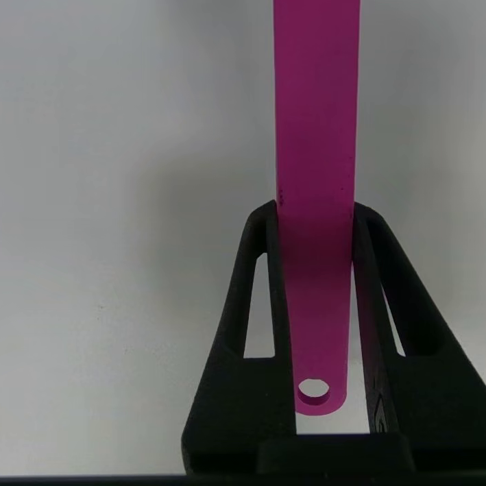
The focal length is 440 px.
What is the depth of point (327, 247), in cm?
11.9
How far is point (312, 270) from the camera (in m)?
0.121
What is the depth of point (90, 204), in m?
0.158
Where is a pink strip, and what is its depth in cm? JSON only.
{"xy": [316, 15], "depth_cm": 9.9}
